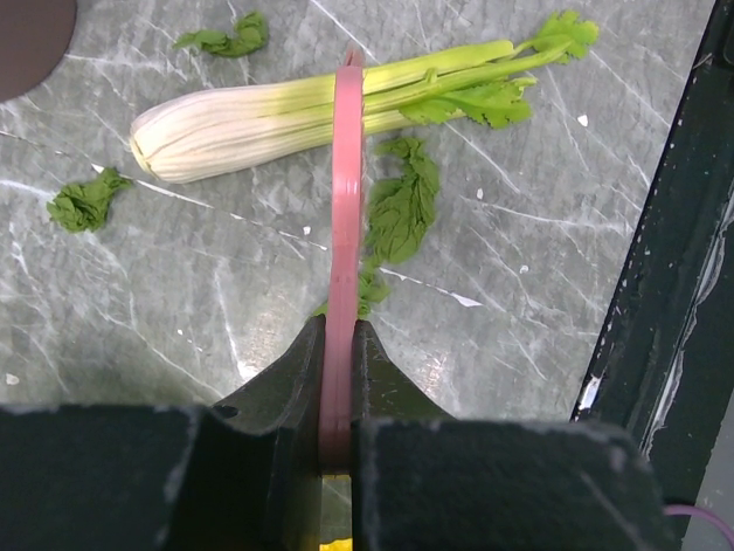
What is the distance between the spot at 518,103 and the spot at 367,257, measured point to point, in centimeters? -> 17.1
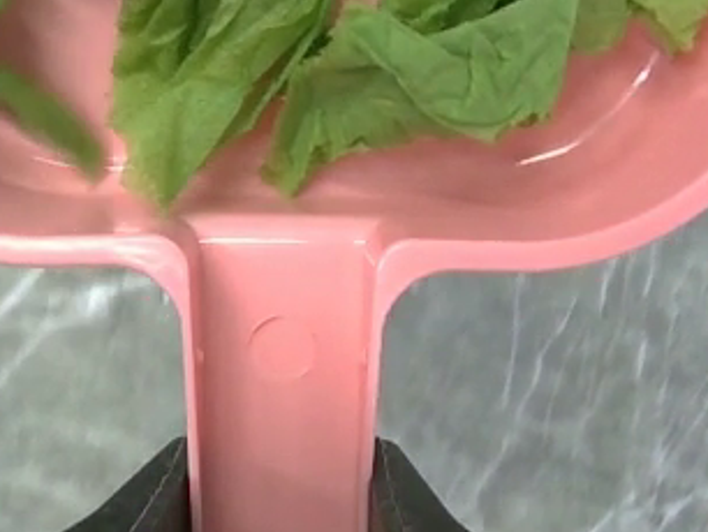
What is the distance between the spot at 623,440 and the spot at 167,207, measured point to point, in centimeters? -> 38.5
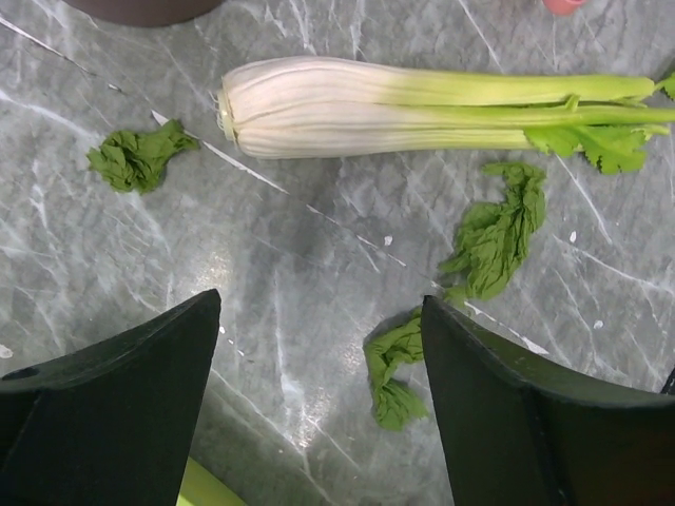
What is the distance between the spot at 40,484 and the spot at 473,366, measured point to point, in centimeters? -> 8.4
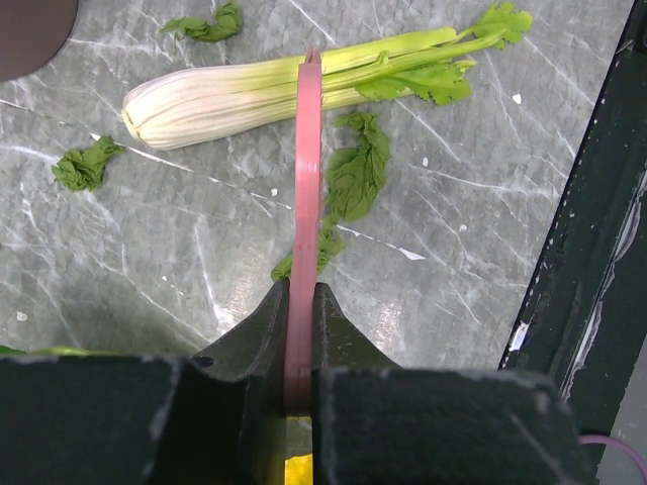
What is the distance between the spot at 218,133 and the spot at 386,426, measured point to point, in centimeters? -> 34.3
